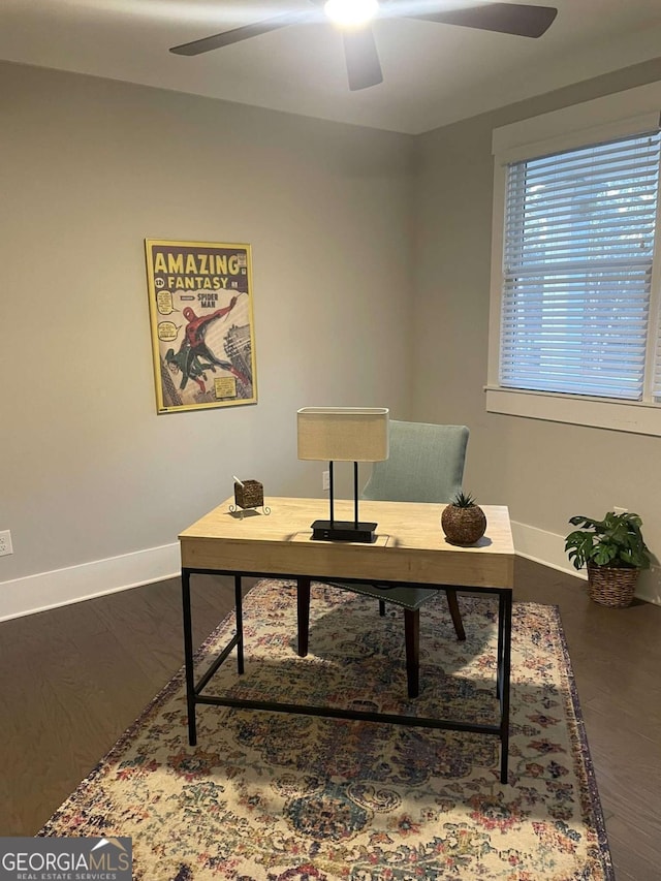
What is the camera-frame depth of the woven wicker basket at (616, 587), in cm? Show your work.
Opposite edges: (587, 580), (639, 580)
Real span across the line of sight ≈ 25.5 cm
Span in the image = 639 - 587 = 52 px
Focal length ≈ 640 px
Distance from the camera = focal length × real span / span in the image = 640 × 25.5 / 52 = 313.8 cm
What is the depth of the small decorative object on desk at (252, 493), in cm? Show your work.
Opposite edges: (230, 511), (270, 511)
Real span across the line of sight ≈ 14.9 cm
Span in the image = 270 - 230 = 40 px
Distance from the camera = focal length × real span / span in the image = 640 × 14.9 / 40 = 238.4 cm
